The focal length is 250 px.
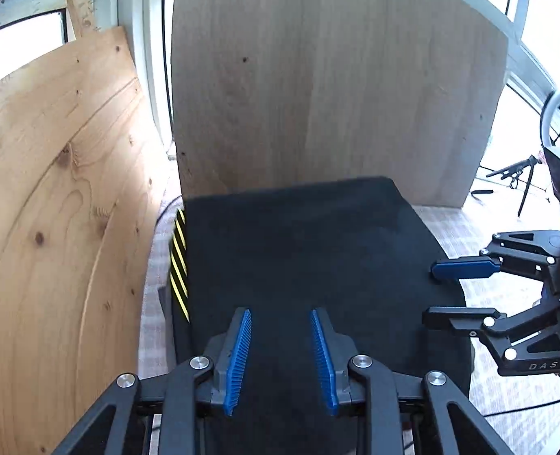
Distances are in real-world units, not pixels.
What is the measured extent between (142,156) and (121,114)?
8.0cm

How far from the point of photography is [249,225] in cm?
22.1

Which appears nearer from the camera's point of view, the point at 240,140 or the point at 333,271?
the point at 333,271

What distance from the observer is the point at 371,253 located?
8.40 inches

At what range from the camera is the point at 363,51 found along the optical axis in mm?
249

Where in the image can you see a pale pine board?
(49, 225)

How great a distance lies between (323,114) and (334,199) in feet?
0.44

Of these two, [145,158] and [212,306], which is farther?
[145,158]

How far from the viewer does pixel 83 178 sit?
7.30 inches

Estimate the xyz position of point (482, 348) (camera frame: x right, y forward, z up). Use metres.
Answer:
(0.309, 0.253, -0.176)

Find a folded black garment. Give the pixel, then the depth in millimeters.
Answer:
(306,266), 205 millimeters

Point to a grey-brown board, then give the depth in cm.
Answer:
(326, 87), 27.8 cm

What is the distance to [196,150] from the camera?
0.30 metres

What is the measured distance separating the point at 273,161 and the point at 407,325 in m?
0.26

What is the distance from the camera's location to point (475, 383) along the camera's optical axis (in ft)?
0.71

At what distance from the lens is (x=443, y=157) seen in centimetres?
36.9

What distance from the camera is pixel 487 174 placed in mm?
529

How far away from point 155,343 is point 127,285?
2.90 inches

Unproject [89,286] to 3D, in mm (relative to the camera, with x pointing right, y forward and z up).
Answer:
(-174, 176, -49)

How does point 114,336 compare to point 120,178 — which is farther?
point 120,178
